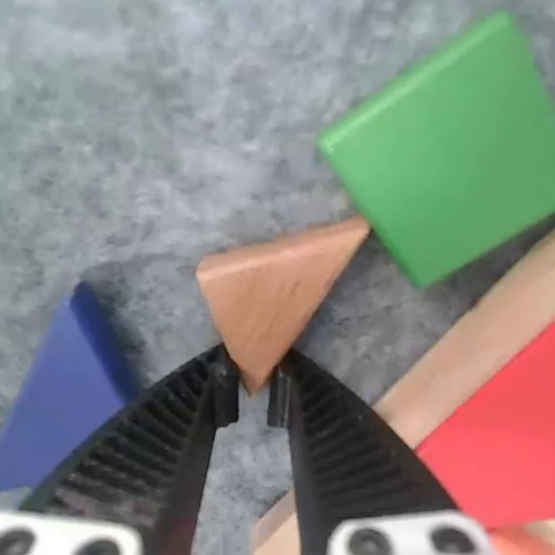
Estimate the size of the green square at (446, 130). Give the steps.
Real size: about 3.4 cm
Opposite edges: (409, 72), (512, 235)
Size in pixels = sqrt((512 - 409)^2 + (235 - 72)^2) = 193 px
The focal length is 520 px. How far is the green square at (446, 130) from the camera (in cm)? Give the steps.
Depth = focal length * real size / size in pixels = 520 * 3.4 / 193 = 9.2 cm
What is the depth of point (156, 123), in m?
0.095
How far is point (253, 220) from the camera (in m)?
0.103
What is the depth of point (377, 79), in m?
0.092
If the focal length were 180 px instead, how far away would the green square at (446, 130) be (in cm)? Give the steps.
Depth = focal length * real size / size in pixels = 180 * 3.4 / 193 = 3.2 cm
